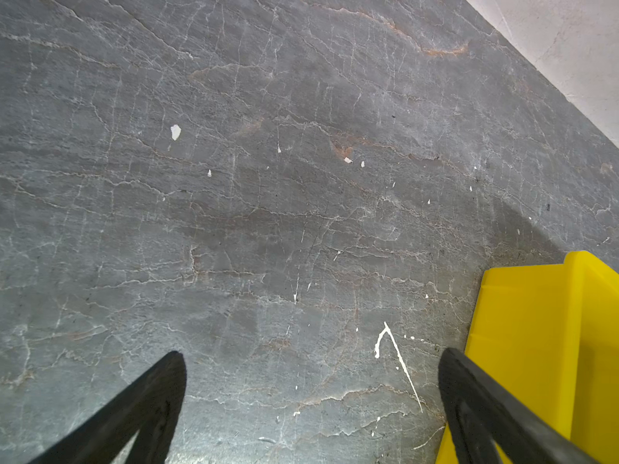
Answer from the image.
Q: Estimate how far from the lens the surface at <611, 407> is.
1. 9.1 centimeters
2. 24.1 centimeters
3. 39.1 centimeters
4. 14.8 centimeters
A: 2
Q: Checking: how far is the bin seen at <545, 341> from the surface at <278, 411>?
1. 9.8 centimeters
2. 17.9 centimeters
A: 2
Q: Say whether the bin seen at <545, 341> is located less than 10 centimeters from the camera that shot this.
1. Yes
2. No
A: 2
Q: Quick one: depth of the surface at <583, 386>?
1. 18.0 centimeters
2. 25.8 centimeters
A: 2
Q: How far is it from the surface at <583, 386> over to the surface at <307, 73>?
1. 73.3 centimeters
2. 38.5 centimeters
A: 2
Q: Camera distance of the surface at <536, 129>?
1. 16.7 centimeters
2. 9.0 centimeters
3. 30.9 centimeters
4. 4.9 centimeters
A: 3
